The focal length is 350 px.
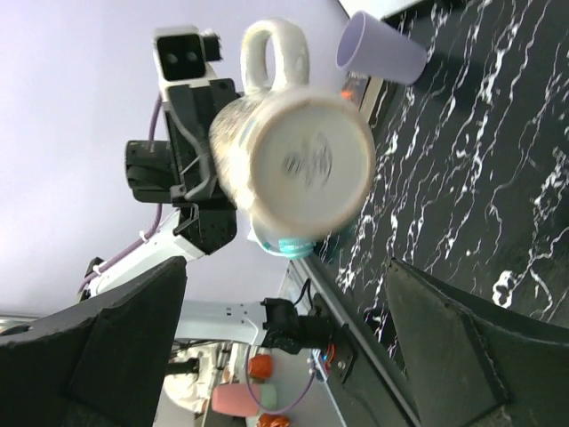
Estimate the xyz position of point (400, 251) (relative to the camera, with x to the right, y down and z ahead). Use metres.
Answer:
(0.173, 0.052, 0.535)

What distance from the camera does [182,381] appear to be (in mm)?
2112

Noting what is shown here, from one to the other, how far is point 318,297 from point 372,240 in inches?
8.04

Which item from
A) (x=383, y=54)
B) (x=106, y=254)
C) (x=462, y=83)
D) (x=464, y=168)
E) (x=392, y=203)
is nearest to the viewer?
(x=464, y=168)

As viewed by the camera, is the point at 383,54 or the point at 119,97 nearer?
the point at 383,54

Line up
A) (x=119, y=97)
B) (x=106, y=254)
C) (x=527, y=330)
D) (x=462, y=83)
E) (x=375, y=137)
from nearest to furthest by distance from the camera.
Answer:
(x=527, y=330) → (x=462, y=83) → (x=375, y=137) → (x=119, y=97) → (x=106, y=254)

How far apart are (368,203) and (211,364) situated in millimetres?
1194

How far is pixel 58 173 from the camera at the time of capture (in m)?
0.739

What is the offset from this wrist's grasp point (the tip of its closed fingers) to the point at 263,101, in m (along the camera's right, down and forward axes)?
(-0.011, -0.079, 0.030)

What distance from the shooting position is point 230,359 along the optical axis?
1352mm

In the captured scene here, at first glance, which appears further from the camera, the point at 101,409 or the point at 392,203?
the point at 392,203

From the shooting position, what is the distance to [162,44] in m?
0.305

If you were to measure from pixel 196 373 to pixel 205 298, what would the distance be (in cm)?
87.1

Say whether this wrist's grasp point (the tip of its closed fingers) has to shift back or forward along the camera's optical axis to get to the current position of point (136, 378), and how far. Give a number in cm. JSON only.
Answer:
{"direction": "back", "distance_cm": 5.0}

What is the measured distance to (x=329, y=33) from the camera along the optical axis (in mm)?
771

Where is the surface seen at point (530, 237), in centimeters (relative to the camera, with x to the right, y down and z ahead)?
(24.5, 2.0, 34.8)

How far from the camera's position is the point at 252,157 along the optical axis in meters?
0.172

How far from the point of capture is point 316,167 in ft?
0.618

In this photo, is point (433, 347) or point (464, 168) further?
point (464, 168)

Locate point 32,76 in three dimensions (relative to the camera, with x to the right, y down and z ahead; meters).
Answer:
(-0.495, -0.273, 0.666)

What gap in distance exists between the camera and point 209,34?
0.318 metres

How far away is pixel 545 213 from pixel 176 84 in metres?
0.376

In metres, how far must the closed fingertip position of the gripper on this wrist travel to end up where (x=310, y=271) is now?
0.671

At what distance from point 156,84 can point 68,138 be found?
8.46 inches

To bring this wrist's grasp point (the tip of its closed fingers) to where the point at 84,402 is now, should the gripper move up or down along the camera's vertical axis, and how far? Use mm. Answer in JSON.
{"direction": "down", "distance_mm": 21}

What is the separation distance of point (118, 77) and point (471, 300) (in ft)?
2.585

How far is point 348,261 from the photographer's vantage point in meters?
0.674
